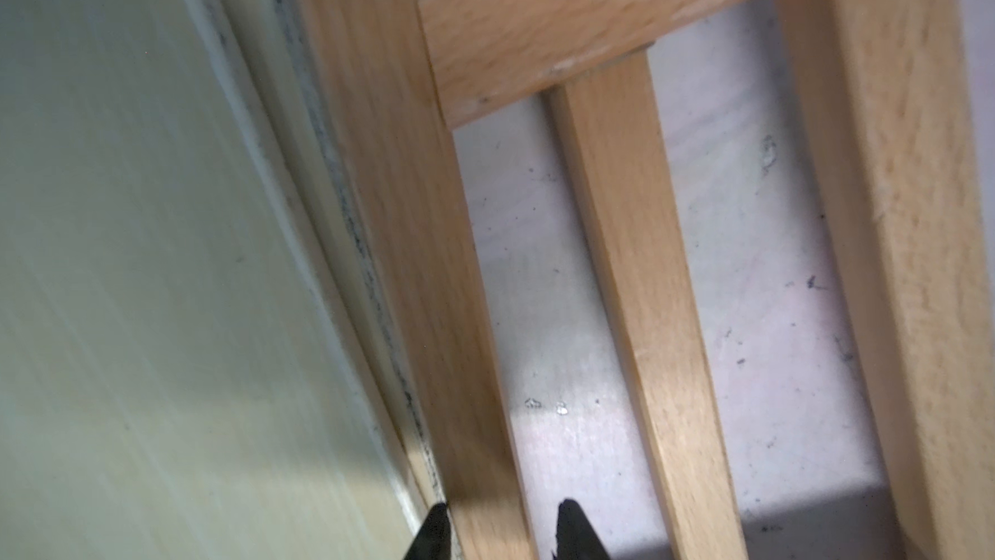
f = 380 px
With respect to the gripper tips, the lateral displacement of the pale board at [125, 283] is 3.6in to the left.
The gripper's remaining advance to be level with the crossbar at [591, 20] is 0.7in.
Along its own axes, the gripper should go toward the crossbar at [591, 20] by 0.6in to the right and 3.9in up.
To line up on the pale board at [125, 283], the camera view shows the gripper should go up.
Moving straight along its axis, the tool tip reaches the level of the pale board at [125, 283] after 0.8in.
